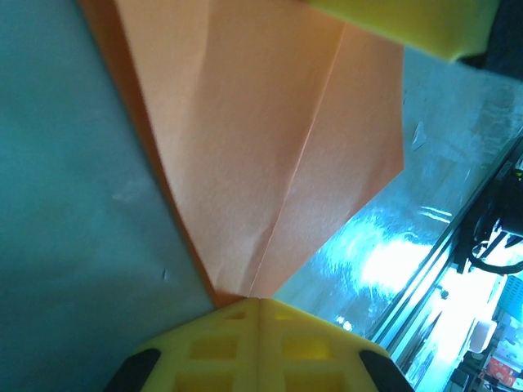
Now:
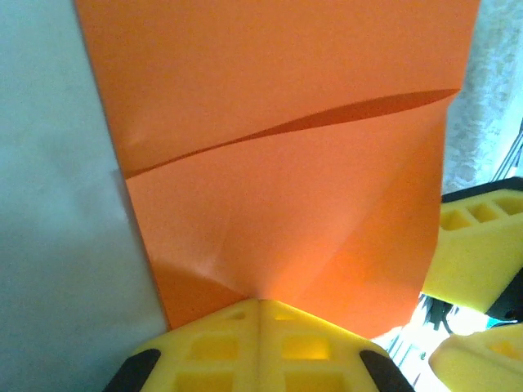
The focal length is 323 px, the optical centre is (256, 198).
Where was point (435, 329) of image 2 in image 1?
[459, 272]
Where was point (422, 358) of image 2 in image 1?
[443, 298]
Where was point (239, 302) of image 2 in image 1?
moved
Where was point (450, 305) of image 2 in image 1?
[475, 248]
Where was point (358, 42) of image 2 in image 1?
out of view
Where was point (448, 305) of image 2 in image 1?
[473, 247]
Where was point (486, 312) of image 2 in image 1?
out of view
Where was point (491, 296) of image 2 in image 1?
out of view
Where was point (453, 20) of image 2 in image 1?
out of view
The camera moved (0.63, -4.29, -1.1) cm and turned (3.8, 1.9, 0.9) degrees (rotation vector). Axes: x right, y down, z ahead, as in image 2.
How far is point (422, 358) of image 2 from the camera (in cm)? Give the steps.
Match in image 1: (443, 298)
Lens distortion: small
With the camera's turn undone = (443, 298) rotated by (-3.8, -1.9, -0.9) degrees = (435, 317)
Parallax in y = 317 - 358 = -41 px
Pixels from centre = 317 - 198 = 119 px
Depth = (focal length × move down - pixels from centre × move ahead) / parallax = (323 × (-4.29) - 119 × (-1.1)) / (-41) = (-1385.67 - (-130.9)) / (-41) = -1254.77 / (-41) = 30.6 cm
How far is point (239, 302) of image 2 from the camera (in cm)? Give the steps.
Match in image 1: it moved, so can't triangulate
Depth by eye ≈ 8.7 cm
